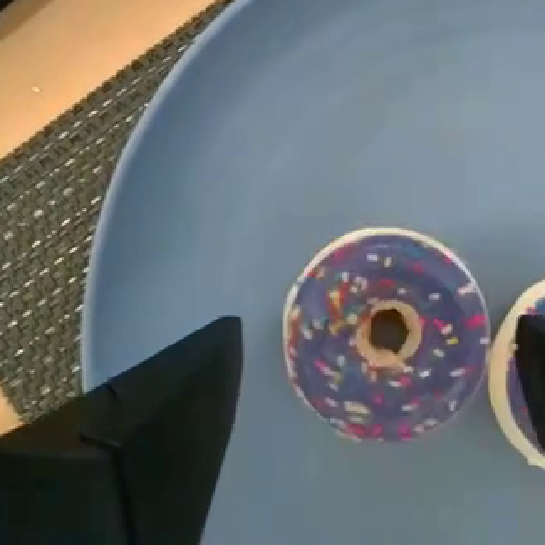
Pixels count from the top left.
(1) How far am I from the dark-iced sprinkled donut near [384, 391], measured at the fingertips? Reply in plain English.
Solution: The separation between the fingertips and the dark-iced sprinkled donut near [384, 391] measures 0.014 meters.
